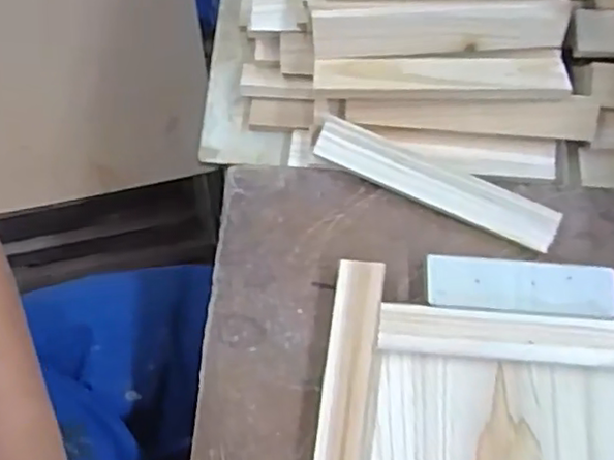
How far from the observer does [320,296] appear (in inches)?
16.46

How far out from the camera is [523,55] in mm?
432

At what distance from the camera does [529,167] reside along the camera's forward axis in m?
0.431

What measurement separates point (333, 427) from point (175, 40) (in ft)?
2.440

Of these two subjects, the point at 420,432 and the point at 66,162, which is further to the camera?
the point at 66,162

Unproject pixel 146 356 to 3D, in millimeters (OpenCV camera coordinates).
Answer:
(-126, 99, 513)

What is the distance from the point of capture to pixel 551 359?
1.256 ft

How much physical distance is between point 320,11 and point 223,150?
11.1 cm

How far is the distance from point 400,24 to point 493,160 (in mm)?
104

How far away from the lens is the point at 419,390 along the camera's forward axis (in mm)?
382

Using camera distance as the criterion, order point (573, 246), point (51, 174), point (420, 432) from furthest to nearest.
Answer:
point (51, 174) > point (573, 246) > point (420, 432)

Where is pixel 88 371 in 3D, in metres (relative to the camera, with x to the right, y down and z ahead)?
(-0.162, 0.105, 0.482)

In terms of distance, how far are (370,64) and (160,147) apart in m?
0.408

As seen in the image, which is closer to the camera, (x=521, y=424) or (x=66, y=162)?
(x=521, y=424)

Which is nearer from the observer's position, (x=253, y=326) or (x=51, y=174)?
(x=253, y=326)

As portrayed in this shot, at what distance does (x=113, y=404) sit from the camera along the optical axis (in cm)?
47.2

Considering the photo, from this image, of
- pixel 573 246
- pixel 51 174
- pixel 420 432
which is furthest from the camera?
pixel 51 174

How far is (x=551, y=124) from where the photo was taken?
1.403 feet

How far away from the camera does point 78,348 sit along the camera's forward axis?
483 millimetres

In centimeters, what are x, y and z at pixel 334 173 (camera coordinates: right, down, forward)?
(1.8, -3.7, 44.2)

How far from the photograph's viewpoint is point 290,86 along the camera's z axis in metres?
0.454

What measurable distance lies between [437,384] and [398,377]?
0.023m

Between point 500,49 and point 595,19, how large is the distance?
69 millimetres
